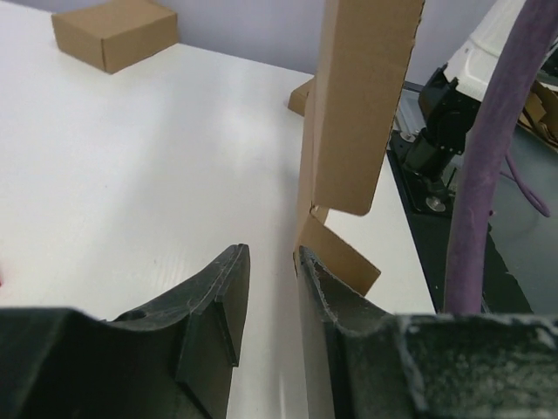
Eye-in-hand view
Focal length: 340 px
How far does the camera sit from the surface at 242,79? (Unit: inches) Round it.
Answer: 24 in
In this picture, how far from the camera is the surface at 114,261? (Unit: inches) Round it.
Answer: 13 in
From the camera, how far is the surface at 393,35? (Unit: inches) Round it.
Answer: 4 in
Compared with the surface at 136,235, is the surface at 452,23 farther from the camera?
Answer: Yep
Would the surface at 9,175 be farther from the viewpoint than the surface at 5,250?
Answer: Yep
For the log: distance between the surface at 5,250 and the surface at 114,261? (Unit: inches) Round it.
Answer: 4 in
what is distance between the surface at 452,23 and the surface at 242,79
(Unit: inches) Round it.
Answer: 17 in
